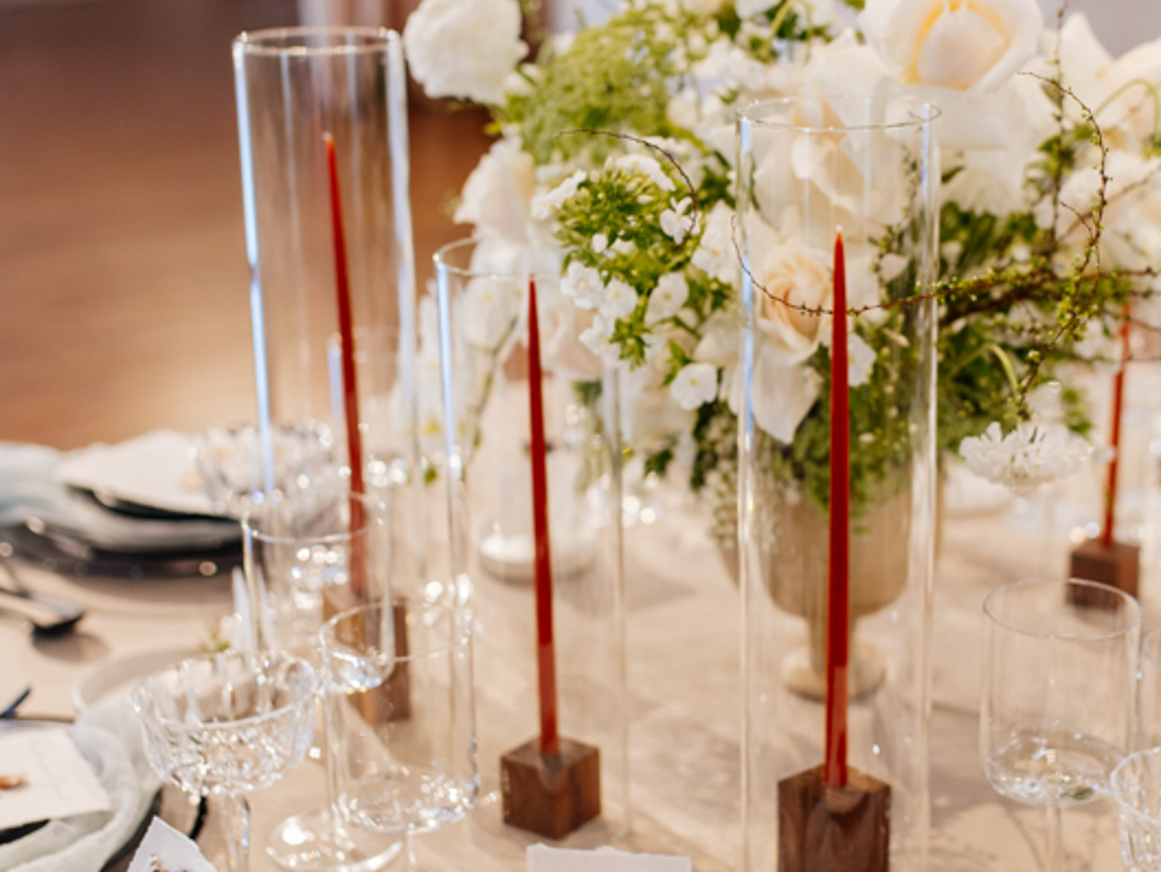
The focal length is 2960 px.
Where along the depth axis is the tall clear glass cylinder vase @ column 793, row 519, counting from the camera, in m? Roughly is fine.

1.5 m

